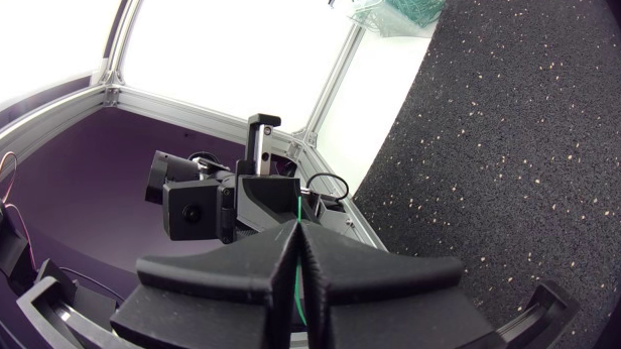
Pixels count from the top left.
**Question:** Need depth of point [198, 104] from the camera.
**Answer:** 67.1 centimeters.

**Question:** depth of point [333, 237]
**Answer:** 7.5 centimeters.

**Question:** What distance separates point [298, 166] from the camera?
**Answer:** 78.6 centimeters.

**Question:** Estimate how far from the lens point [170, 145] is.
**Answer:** 256.1 centimeters.

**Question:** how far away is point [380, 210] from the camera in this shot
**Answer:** 43.2 centimeters.

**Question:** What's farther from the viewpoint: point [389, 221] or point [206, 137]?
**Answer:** Point [206, 137].

